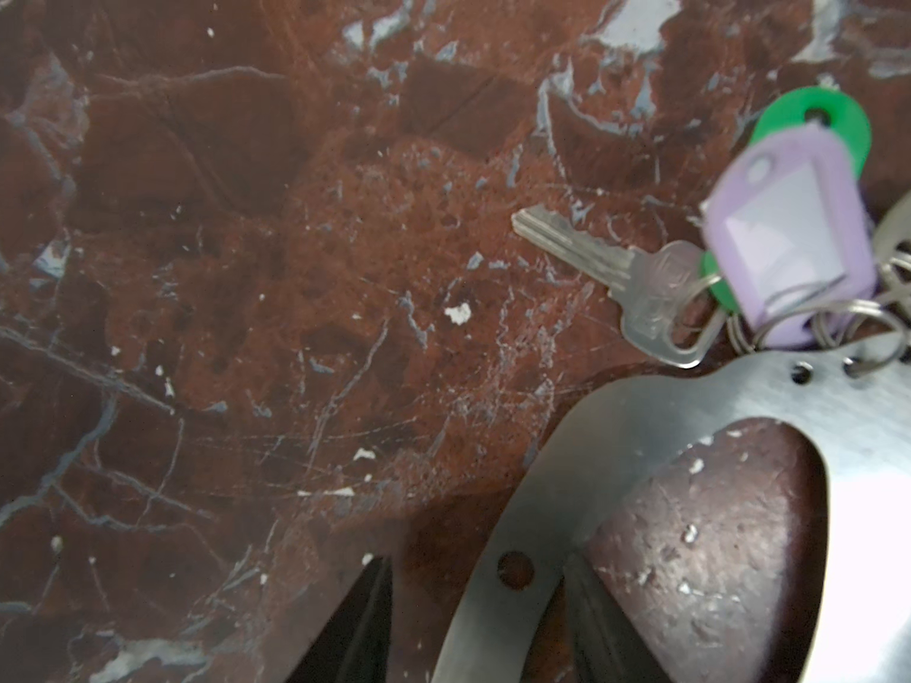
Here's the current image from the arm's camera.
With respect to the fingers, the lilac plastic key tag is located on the right.
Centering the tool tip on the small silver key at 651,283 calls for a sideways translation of 42 millimeters to the right.
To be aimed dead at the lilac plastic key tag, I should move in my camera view up.
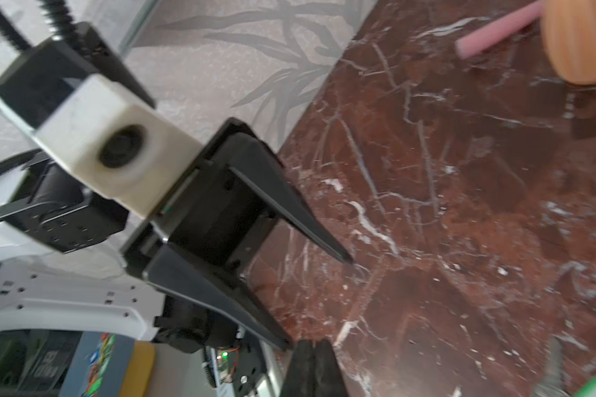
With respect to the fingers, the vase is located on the right.
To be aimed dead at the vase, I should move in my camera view up.
